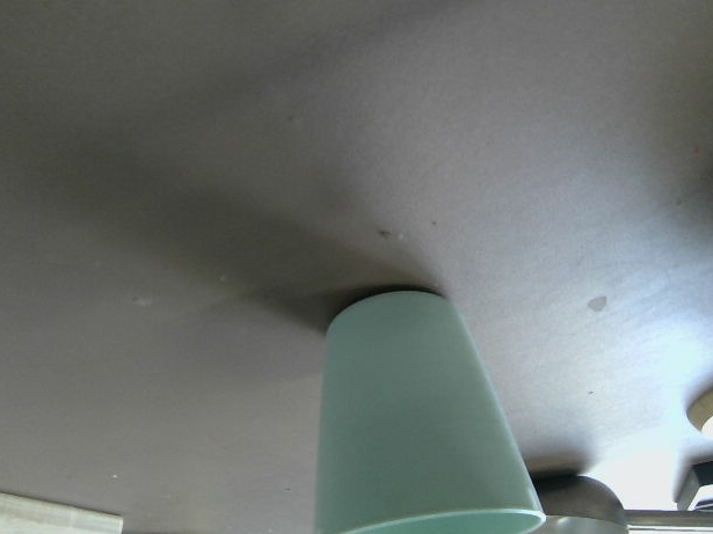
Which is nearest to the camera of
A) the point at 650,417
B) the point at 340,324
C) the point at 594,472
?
the point at 340,324

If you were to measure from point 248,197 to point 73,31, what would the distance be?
61 mm

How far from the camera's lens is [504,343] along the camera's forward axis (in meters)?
0.255

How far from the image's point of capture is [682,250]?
206mm

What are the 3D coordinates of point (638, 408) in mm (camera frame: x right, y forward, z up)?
(184, 350, -93)

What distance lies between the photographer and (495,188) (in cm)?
16.7

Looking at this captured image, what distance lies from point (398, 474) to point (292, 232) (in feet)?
0.266

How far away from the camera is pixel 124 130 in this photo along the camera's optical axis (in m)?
0.136

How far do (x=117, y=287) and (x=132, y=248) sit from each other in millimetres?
24

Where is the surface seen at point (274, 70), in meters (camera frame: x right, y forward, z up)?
(-0.020, 0.127, 0.047)

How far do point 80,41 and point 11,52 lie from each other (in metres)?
0.016

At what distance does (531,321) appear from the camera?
9.43 inches

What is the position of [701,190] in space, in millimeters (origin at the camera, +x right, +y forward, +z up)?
(115, 179, 26)

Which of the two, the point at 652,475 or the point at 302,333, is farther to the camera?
the point at 652,475

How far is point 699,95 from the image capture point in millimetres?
146

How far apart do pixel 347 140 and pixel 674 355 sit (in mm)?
237

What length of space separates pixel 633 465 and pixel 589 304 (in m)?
0.321

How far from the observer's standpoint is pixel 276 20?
0.117 meters

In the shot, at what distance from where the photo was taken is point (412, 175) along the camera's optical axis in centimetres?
16.0

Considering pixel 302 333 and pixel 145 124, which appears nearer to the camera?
pixel 145 124

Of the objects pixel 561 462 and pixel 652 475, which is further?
pixel 652 475

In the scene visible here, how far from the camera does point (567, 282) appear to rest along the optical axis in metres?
0.216

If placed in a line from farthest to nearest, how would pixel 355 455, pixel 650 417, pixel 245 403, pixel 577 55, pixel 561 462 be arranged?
1. pixel 561 462
2. pixel 650 417
3. pixel 245 403
4. pixel 355 455
5. pixel 577 55
